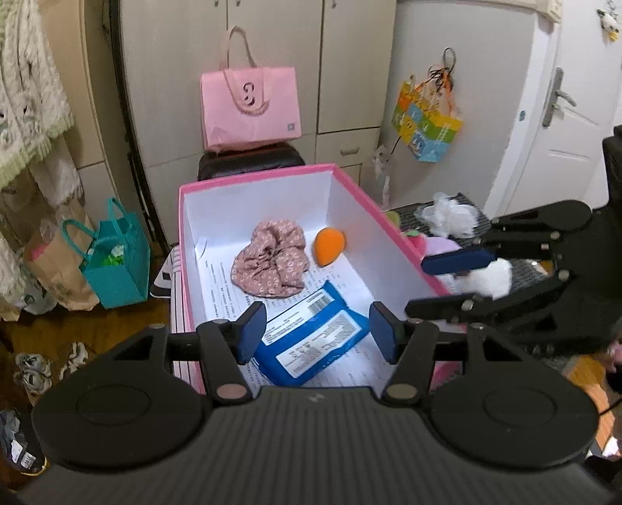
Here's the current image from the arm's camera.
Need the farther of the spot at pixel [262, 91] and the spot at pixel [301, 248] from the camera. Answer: In this photo, of the spot at pixel [262, 91] and the spot at pixel [301, 248], the more distant one is the spot at pixel [262, 91].
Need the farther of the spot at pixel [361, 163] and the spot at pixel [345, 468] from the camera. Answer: In this photo, of the spot at pixel [361, 163] and the spot at pixel [345, 468], the more distant one is the spot at pixel [361, 163].
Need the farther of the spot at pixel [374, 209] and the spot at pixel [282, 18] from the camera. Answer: In this photo, of the spot at pixel [374, 209] and the spot at pixel [282, 18], the more distant one is the spot at pixel [282, 18].
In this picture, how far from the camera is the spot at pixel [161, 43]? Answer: In camera coordinates, the spot at pixel [161, 43] has a depth of 26.0 in.
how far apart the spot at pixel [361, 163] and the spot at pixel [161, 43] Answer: The vector from the spot at pixel [361, 163] to the spot at pixel [161, 43] has a length of 40.6 in.
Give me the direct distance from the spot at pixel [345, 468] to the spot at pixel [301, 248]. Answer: The spot at pixel [301, 248] lies at a distance from the spot at pixel [345, 468] of about 14.0 in.
